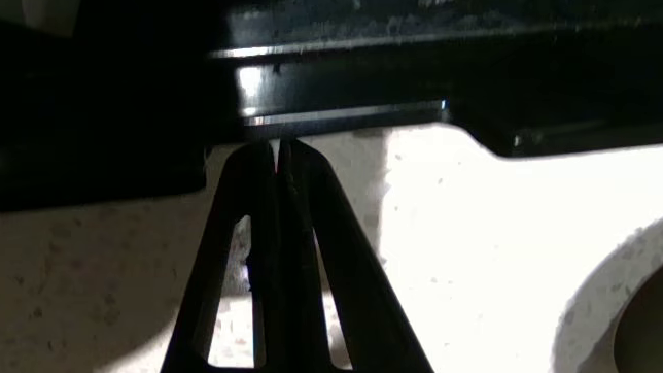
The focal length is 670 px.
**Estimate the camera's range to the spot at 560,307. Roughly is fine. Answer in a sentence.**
I'd say 195 mm.

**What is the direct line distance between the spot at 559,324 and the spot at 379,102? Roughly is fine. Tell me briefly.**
Close to 111 mm.

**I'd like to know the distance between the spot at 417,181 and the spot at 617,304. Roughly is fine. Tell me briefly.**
About 76 mm.

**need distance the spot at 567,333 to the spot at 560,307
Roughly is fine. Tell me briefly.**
About 10 mm apart.

